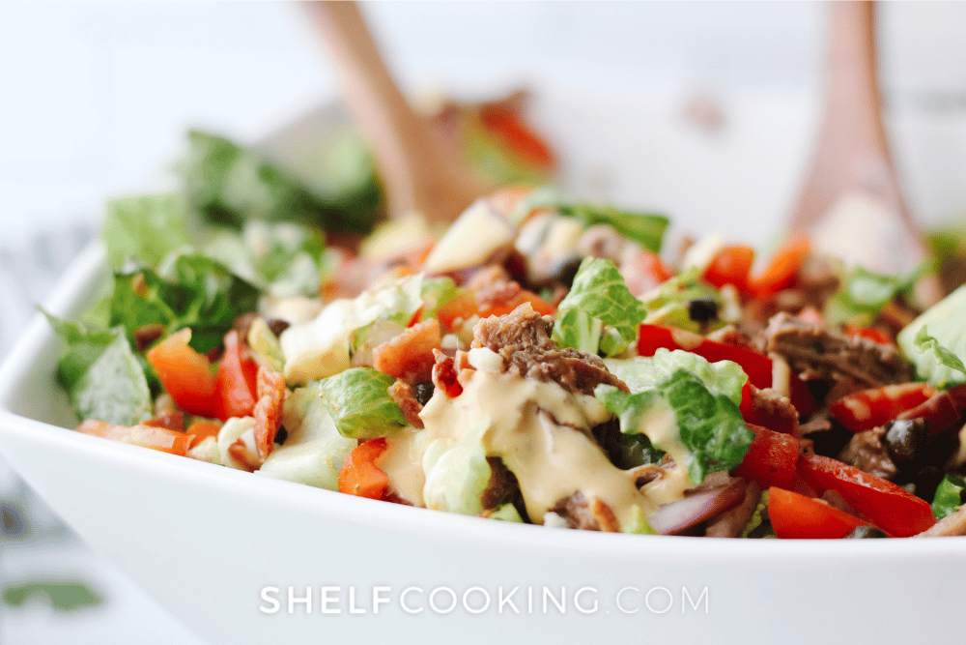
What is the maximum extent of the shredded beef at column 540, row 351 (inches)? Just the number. 1.5
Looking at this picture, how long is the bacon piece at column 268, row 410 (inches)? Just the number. 1.0
